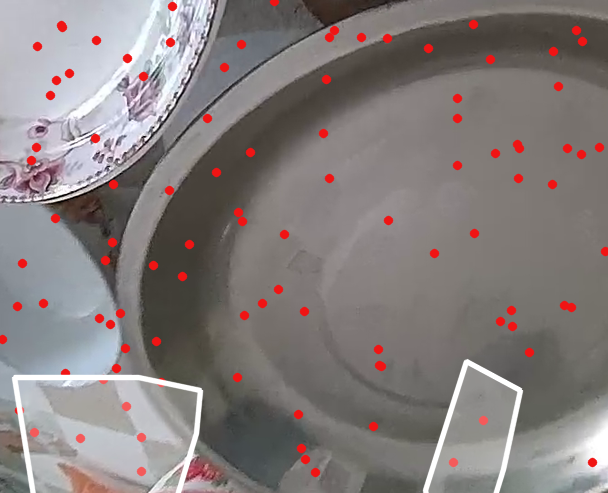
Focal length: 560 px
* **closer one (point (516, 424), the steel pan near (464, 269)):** The steel pan near (464, 269).
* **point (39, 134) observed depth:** 0.151 meters.
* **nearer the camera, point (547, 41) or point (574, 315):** Point (547, 41).
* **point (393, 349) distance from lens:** 0.214 meters.
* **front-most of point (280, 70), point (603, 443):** Point (280, 70).
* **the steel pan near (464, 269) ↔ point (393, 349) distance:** 0.045 meters.
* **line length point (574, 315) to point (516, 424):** 0.065 meters.
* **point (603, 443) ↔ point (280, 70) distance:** 0.213 meters.
